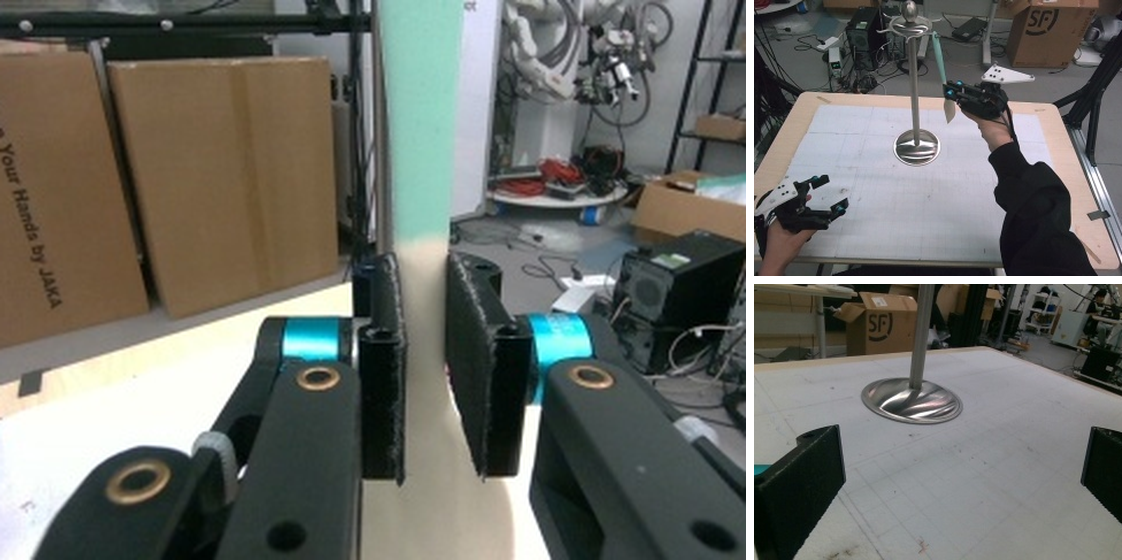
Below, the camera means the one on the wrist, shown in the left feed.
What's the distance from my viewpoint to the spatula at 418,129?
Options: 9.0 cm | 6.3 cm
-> 9.0 cm
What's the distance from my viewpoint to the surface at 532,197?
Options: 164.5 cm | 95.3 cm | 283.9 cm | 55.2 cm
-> 283.9 cm
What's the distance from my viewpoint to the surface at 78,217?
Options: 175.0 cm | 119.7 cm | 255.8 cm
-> 175.0 cm
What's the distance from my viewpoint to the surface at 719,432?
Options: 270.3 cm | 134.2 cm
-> 134.2 cm
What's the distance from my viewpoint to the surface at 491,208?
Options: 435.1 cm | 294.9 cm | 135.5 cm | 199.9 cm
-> 294.9 cm
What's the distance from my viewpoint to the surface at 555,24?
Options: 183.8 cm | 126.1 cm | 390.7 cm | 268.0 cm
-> 268.0 cm
